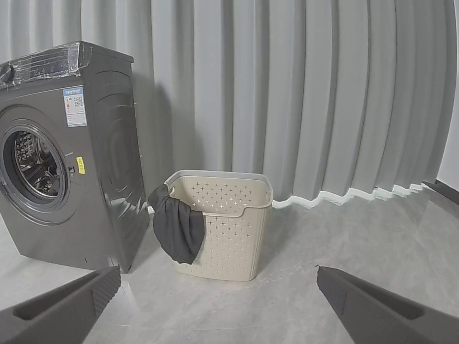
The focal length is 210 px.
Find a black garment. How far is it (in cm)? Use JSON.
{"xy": [178, 228], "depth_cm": 63.8}
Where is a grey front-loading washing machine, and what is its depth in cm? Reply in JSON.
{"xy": [67, 160], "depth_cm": 59.4}
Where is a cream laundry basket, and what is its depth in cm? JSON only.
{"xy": [231, 225], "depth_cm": 66.6}
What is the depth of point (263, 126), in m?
1.125
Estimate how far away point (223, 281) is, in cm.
75.2
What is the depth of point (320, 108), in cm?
108.2
